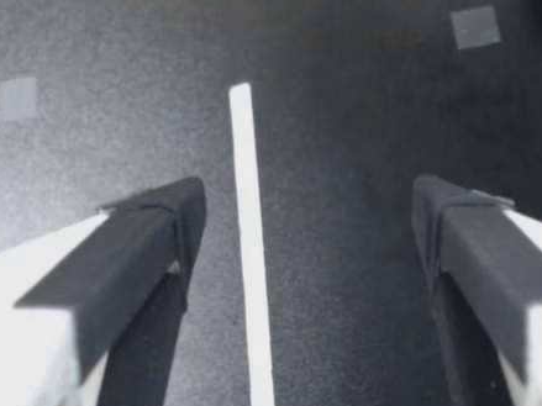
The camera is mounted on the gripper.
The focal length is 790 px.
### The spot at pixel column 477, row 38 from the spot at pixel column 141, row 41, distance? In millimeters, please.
around 156 millimeters

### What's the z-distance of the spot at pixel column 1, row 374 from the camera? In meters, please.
around 0.063 meters

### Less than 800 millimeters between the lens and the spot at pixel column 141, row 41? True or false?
true

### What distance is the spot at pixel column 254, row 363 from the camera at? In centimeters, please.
around 32.1 centimeters

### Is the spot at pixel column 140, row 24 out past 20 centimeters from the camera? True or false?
true

